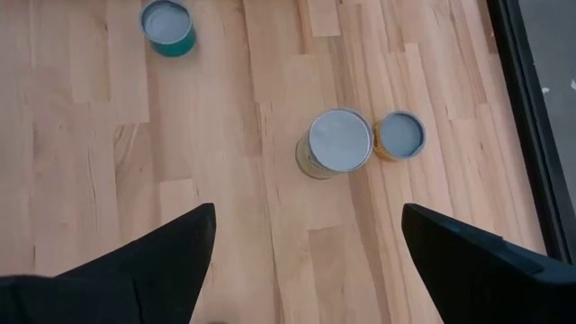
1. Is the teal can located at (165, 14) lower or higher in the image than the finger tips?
higher
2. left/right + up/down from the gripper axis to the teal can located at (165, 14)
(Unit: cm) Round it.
left: 17 cm and up: 11 cm
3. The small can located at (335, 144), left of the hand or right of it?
right
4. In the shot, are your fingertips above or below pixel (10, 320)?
above
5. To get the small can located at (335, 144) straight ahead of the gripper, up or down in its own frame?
down
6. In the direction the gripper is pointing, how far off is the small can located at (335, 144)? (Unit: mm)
196 mm
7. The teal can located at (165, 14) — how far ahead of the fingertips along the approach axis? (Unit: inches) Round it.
13 in
